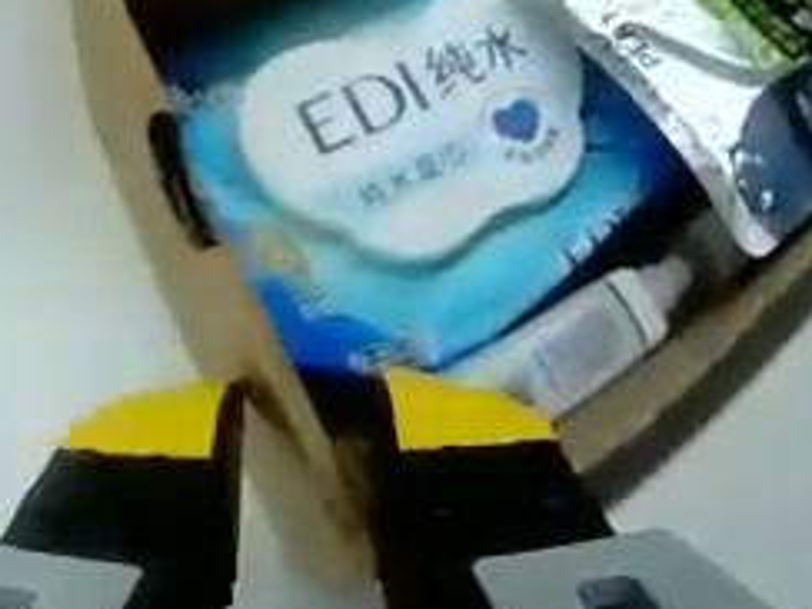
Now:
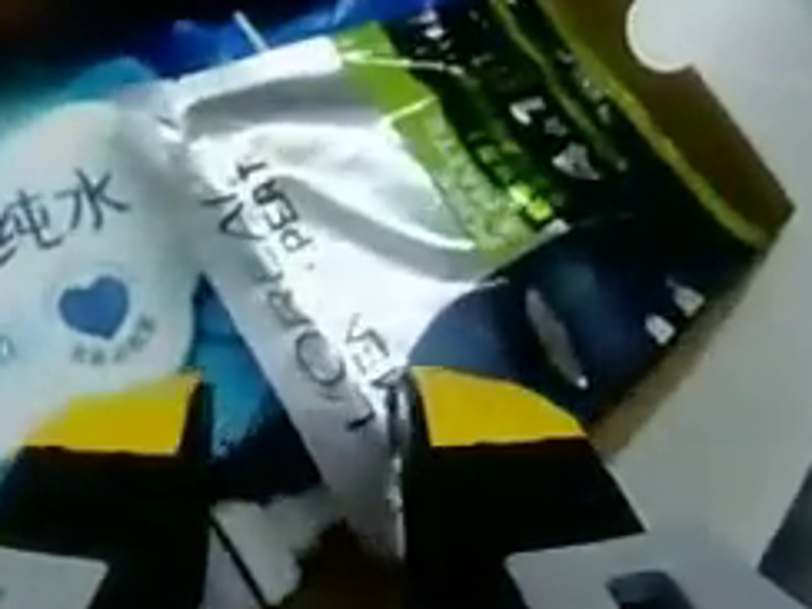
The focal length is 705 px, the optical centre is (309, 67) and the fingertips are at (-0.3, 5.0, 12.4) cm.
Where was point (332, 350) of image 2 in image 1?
[692, 129]
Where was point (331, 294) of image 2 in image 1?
[682, 94]
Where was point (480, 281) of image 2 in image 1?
[767, 88]
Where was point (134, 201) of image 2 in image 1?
[530, 47]
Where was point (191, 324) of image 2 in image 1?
[581, 130]
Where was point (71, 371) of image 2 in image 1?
[507, 168]
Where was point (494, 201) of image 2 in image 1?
[763, 40]
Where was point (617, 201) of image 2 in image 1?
out of view
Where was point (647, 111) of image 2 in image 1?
out of view
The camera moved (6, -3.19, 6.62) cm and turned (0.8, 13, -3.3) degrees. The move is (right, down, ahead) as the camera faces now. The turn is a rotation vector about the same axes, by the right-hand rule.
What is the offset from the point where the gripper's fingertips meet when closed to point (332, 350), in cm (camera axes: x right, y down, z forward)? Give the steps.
In image 1: (692, 129)
Lens distortion: noticeable, but triangulation still works here
With the camera's turn undone = (692, 129) rotated by (-0.8, -13, 3.3) degrees = (501, 149)
Parallax in y = 149 - 350 = -201 px
Pixels from centre = 149 - 67 = 82 px
Depth = (focal length * move down - pixels from centre * move ahead) / parallax = (705 * (-3.19) - 82 * 6.62) / (-201) = (-2248.95 - 542.84) / (-201) = -2791.79 / (-201) = 13.9 cm
Right of the camera: about 0.5 cm
Down from the camera: about 5.9 cm
Offset = (right, down, depth) - fingertips = (0.5, 5.9, 13.9) - (-0.3, 5.0, 12.4) = (0.8, 0.9, 1.5) cm
Would the fingertips close on that exact spot? maybe
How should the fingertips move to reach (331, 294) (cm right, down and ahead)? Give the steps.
In image 1: (682, 94)
Lens distortion: noticeable, but triangulation still works here
With the camera's turn undone = (682, 94) rotated by (-0.8, -13, 3.3) degrees = (494, 116)
Parallax in y = 116 - 294 = -178 px
Pixels from centre = 116 - 67 = 49 px
Depth = (focal length * move down - pixels from centre * move ahead) / parallax = (705 * (-3.19) - 49 * 6.62) / (-178) = (-2248.95 - 324.38) / (-178) = -2573.33 / (-178) = 14.5 cm
Right of the camera: about 0.5 cm
Down from the camera: about 4.8 cm
Offset = (right, down, depth) - fingertips = (0.5, 4.8, 14.5) - (-0.3, 5.0, 12.4) = (0.8, -0.2, 2.1) cm
Would the fingertips close on that exact spot? no
